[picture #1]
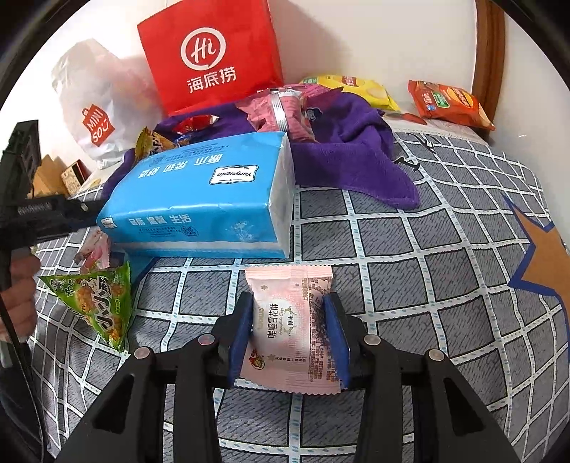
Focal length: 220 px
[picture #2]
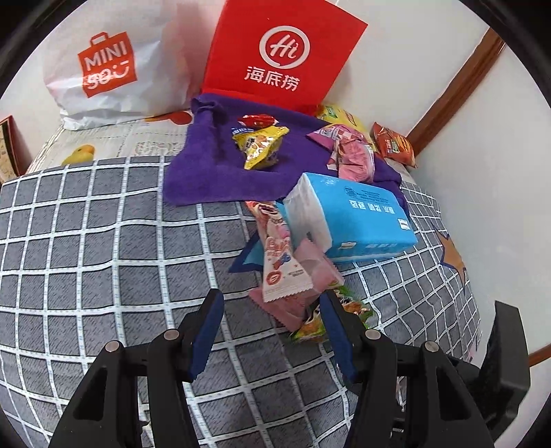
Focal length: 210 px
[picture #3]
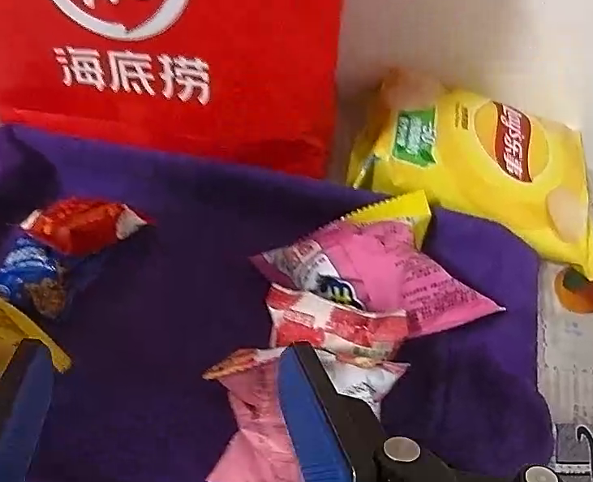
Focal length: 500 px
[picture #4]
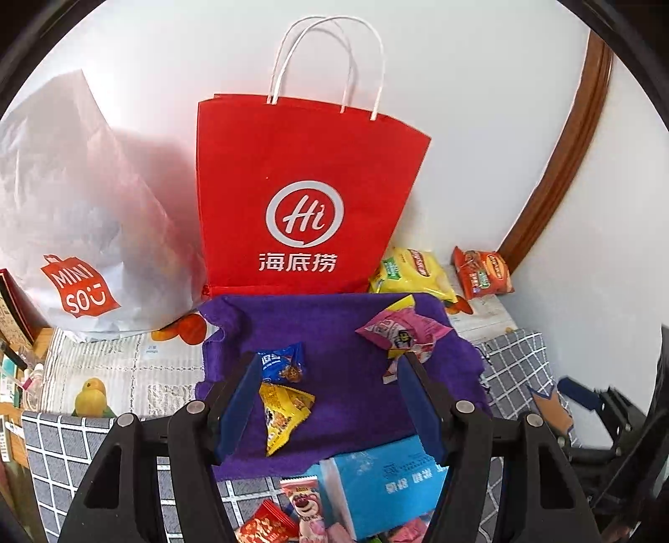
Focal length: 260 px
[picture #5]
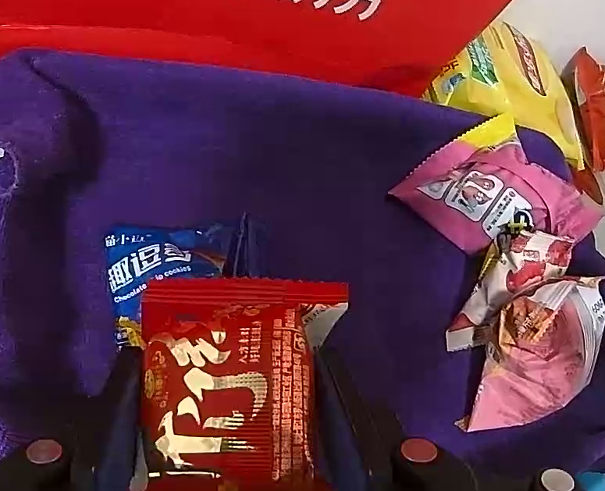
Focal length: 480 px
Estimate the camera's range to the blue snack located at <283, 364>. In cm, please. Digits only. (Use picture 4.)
28.6
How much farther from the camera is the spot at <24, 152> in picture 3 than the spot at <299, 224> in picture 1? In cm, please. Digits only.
12.2
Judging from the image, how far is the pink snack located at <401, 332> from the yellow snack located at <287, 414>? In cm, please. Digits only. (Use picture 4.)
17.8
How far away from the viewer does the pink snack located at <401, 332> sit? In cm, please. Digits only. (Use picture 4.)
31.5
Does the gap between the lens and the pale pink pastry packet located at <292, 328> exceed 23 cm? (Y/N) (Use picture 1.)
N
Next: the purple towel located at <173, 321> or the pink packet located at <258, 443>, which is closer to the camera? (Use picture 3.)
pink packet
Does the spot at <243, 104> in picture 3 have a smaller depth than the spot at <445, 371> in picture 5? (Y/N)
N
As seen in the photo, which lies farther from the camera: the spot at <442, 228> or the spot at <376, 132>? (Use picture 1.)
spot at <376, 132>
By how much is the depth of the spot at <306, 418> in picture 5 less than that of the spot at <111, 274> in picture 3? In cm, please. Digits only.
16.9
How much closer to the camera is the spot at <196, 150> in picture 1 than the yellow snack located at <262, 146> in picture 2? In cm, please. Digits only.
6.8
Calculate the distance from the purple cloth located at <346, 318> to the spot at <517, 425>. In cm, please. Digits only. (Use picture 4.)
31.1
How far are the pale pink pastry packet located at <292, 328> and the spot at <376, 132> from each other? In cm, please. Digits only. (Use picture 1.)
18.9
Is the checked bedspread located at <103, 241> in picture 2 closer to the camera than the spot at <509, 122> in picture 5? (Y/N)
Y
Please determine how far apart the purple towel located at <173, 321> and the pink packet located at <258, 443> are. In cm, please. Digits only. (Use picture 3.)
9.8
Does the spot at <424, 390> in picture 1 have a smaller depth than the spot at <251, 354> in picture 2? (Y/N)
Y
